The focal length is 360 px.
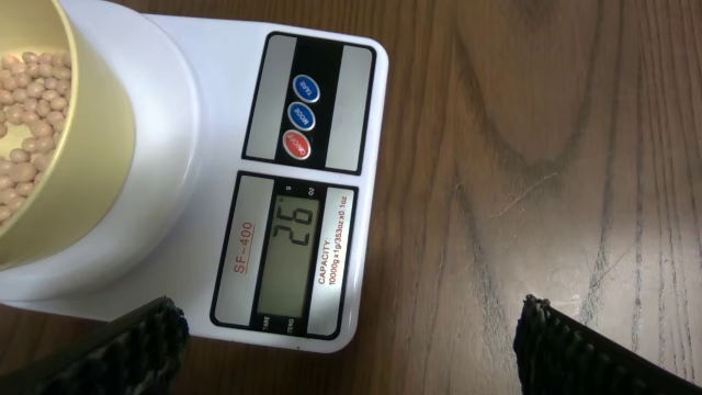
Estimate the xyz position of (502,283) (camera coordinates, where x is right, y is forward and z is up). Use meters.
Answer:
(0.070, 0.166, -0.040)

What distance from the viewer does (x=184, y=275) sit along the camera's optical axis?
154 mm

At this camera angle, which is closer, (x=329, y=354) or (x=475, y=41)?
(x=329, y=354)

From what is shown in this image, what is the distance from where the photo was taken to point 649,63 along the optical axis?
0.606 ft

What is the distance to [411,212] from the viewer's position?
0.577ft

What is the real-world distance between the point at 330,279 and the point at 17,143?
0.138m

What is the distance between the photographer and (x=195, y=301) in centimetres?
15.1

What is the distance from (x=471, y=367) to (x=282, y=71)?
0.164m

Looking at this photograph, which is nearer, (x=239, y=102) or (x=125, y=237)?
(x=125, y=237)

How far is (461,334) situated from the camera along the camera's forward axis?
0.534ft

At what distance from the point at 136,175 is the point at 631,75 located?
0.245 m

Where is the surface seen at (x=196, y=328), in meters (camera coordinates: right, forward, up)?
(-0.066, 0.149, -0.055)

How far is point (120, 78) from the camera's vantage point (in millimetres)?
157

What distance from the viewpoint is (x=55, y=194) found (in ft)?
0.349

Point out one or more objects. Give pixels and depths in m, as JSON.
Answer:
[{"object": "scale", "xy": [307, 165], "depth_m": 0.166}]

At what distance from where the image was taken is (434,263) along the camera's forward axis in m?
0.170

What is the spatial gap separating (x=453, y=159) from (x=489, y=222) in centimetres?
3.6

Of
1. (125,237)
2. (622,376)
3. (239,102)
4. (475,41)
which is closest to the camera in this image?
(622,376)
